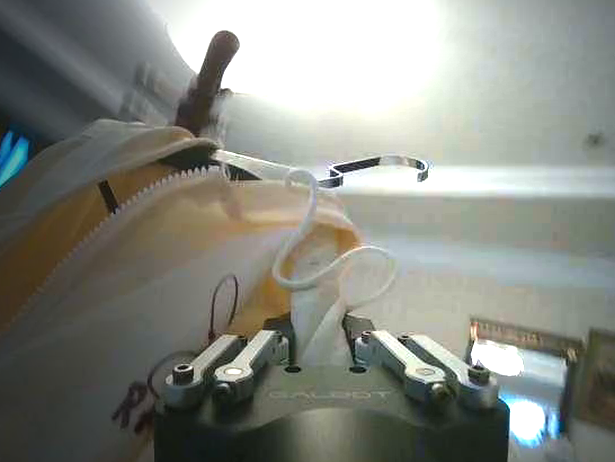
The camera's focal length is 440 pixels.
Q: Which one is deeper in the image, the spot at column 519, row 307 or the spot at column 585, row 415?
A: the spot at column 519, row 307
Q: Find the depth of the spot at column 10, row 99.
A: about 348 centimetres
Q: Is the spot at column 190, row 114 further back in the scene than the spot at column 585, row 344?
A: no
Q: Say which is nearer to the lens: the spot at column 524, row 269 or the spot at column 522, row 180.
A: the spot at column 522, row 180
